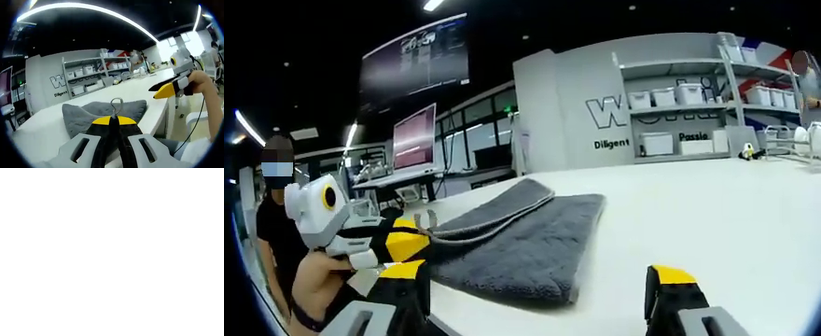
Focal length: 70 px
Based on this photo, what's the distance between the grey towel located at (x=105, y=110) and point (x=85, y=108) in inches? 6.1 inches
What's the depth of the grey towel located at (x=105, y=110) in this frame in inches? 10.7 inches
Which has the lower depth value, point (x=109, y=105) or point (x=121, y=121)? Point (x=121, y=121)
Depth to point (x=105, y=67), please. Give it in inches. 110.0 inches
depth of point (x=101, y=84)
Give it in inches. 112.1 inches
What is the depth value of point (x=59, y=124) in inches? 8.7 inches
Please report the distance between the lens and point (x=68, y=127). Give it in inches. 5.4 inches
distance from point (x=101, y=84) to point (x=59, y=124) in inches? 104.0 inches
